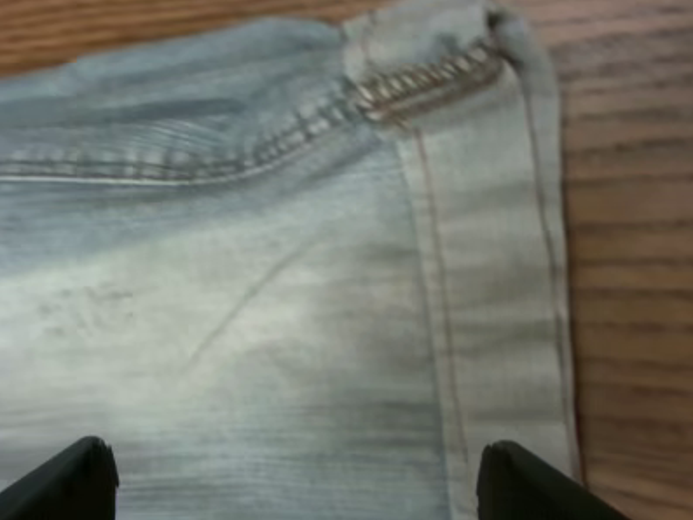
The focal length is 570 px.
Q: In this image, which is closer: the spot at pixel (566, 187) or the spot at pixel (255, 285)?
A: The spot at pixel (566, 187).
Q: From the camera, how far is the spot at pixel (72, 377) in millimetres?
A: 225 millimetres.
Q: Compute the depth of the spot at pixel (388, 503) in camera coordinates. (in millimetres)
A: 191 millimetres.
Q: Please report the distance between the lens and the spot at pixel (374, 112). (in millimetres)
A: 165 millimetres.
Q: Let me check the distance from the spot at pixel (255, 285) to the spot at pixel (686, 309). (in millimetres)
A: 125 millimetres.
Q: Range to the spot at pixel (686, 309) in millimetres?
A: 155 millimetres.
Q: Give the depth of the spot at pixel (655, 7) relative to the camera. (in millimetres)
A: 145 millimetres.
